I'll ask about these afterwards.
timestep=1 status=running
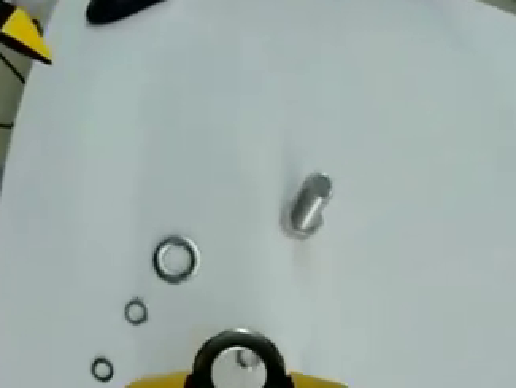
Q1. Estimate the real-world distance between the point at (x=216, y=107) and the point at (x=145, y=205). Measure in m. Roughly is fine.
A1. 0.11 m

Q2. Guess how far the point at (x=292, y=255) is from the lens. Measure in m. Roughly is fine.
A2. 0.25 m

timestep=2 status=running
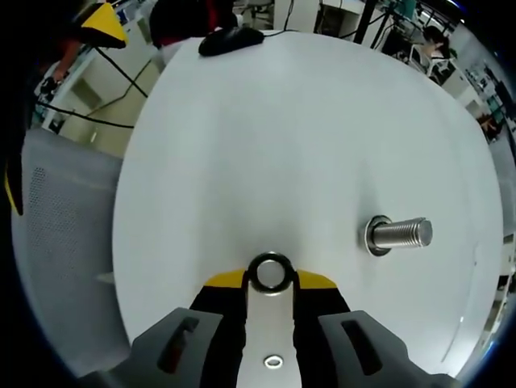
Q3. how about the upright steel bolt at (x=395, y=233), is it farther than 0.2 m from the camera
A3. no

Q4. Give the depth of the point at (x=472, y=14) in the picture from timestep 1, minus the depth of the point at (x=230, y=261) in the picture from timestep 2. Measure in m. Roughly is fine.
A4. 0.29 m

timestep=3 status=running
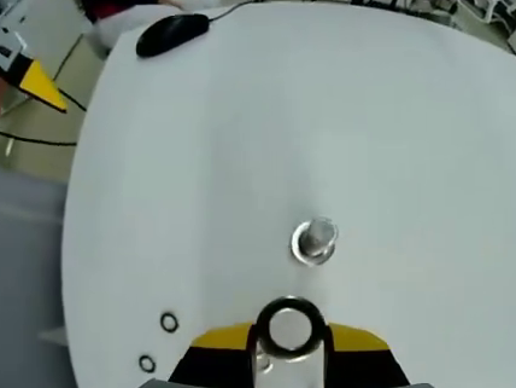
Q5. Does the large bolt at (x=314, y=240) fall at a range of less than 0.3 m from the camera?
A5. yes

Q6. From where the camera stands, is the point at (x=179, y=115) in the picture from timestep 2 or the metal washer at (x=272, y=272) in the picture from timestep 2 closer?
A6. the metal washer at (x=272, y=272) in the picture from timestep 2

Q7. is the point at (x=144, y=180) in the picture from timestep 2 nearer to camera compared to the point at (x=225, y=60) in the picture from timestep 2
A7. yes

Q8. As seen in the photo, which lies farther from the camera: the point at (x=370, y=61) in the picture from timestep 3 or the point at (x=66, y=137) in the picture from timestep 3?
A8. the point at (x=66, y=137) in the picture from timestep 3

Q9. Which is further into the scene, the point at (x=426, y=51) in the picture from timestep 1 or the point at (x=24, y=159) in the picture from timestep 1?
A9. the point at (x=426, y=51) in the picture from timestep 1

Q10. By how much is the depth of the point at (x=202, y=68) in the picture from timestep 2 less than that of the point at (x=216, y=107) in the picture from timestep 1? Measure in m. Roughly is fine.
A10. 0.11 m

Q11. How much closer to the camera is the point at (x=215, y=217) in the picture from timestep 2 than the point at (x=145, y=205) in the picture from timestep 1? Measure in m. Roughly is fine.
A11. 0.12 m

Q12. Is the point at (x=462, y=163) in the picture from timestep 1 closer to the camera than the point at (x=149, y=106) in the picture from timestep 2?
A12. no

